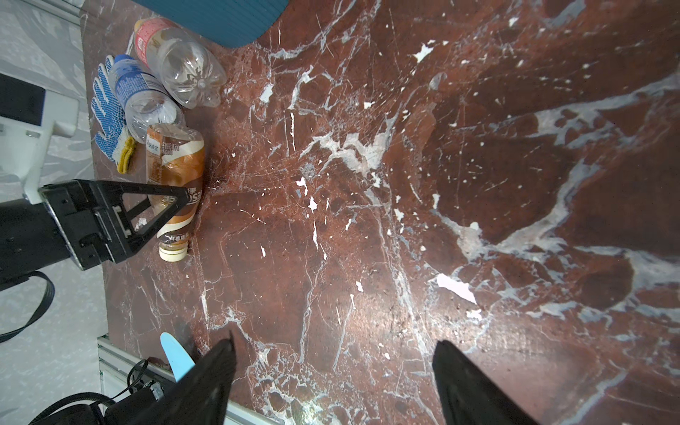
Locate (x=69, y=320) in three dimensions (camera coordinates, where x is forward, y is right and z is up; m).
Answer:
(0.541, -0.593, -0.225)

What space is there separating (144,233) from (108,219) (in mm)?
30

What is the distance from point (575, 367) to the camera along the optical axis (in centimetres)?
13.7

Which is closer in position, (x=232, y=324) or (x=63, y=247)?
(x=63, y=247)

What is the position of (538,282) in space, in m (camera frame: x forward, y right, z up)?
(0.144, 0.126, -0.038)

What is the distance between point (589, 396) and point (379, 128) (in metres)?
0.201

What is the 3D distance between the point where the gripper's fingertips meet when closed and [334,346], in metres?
0.144

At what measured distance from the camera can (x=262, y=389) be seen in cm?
27.6

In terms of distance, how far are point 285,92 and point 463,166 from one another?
0.178 metres

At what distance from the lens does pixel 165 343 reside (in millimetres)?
349

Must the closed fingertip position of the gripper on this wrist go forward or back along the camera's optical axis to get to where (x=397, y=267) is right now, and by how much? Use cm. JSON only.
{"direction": "forward", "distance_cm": 9.4}

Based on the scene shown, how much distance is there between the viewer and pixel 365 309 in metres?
0.204

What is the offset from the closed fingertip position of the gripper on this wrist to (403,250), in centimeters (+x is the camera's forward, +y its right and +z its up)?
(9.1, 5.8, 2.4)

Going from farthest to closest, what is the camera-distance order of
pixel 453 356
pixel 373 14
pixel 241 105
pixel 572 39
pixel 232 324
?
1. pixel 232 324
2. pixel 241 105
3. pixel 373 14
4. pixel 572 39
5. pixel 453 356

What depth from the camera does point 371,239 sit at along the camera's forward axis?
19.9cm

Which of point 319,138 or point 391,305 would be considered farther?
point 319,138

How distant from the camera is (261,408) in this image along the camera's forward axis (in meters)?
0.278

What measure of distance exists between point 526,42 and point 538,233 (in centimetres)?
10.7

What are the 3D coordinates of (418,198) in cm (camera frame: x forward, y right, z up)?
(17.8, 6.5, 1.1)

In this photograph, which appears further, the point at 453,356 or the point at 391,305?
the point at 391,305

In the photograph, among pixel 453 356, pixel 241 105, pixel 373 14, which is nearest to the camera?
pixel 453 356

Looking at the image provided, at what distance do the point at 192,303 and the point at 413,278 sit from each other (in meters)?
0.319

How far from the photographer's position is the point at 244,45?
268mm

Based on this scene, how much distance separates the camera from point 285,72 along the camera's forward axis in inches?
9.41

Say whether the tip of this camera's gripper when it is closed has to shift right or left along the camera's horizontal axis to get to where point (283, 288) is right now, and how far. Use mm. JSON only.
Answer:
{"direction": "left", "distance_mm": 49}

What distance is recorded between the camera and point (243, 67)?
27.0 centimetres

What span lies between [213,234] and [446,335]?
280mm
